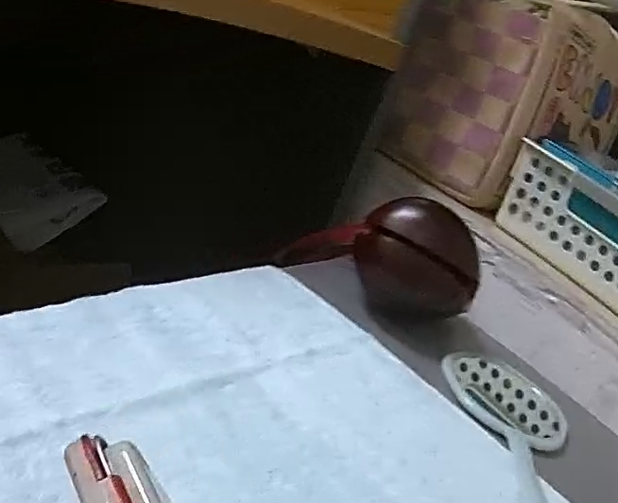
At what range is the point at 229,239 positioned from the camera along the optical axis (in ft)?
2.44

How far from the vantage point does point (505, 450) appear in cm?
37.2

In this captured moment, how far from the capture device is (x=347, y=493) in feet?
0.93

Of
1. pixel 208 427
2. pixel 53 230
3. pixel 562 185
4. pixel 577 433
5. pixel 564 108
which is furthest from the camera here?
pixel 53 230

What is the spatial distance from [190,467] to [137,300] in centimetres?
12.3

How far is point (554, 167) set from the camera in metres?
0.59

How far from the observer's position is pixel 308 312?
1.387ft

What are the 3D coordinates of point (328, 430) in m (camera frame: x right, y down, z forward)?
(0.010, 0.081, 0.319)

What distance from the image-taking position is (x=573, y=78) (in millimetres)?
642

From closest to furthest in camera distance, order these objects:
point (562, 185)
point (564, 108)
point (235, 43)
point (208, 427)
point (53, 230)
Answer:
point (208, 427), point (562, 185), point (564, 108), point (235, 43), point (53, 230)

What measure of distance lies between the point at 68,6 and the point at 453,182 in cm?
62.9

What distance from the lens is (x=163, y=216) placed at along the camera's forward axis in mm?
813

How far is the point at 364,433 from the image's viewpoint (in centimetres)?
32.9

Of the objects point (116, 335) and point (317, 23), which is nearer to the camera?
point (116, 335)

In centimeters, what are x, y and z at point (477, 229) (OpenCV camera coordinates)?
(14.7, -2.3, 61.3)

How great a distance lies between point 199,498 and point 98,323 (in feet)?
0.37

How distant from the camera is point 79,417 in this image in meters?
0.26

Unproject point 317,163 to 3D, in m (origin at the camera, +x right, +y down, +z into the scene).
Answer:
(0.009, -0.083, 0.672)

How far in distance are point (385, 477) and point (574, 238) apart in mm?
352

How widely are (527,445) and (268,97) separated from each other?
1.479 ft

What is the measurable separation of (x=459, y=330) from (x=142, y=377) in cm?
27.0

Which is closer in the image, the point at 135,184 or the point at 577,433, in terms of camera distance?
the point at 577,433

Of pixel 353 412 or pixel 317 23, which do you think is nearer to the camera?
pixel 353 412
